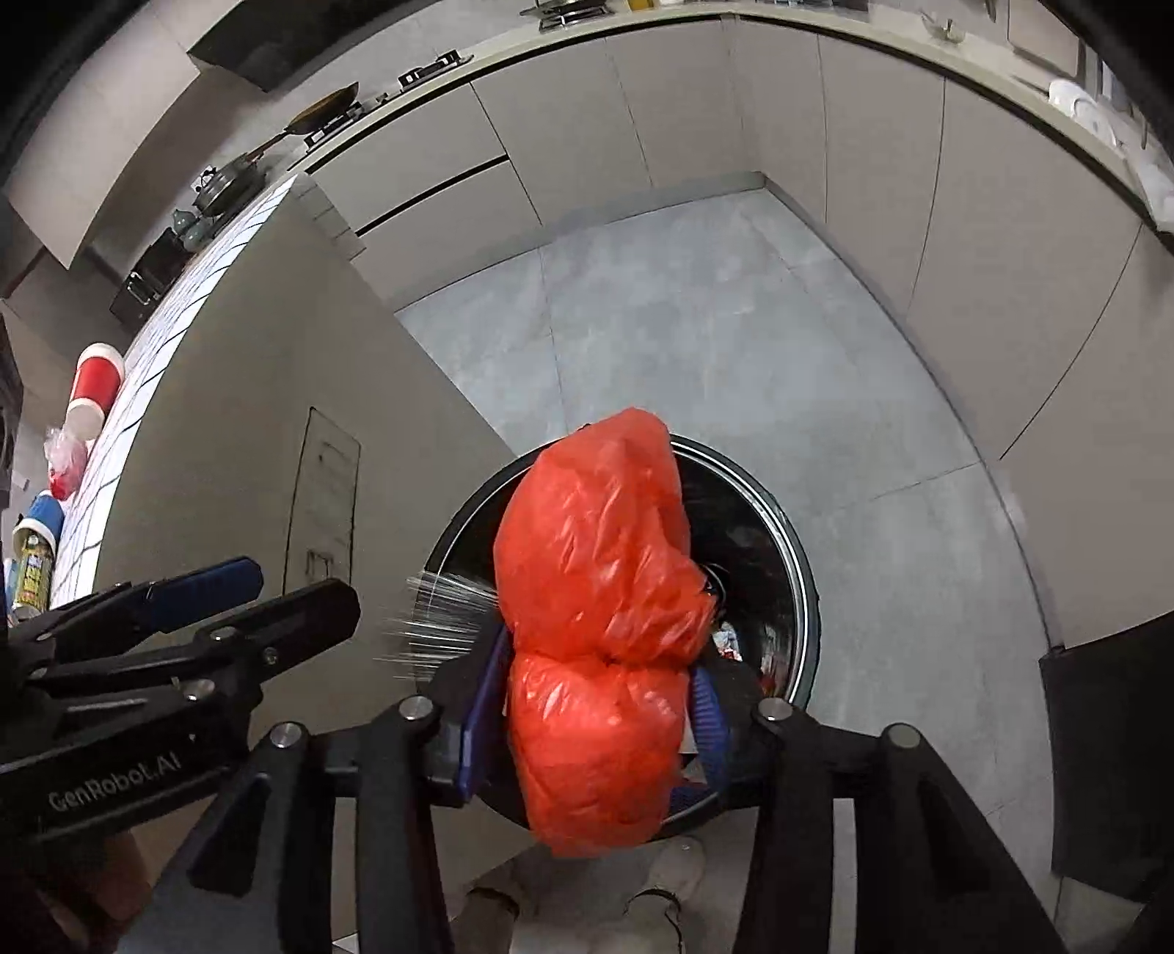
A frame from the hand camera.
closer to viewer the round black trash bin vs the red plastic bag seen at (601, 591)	The red plastic bag.
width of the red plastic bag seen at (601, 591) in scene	4.1 cm.
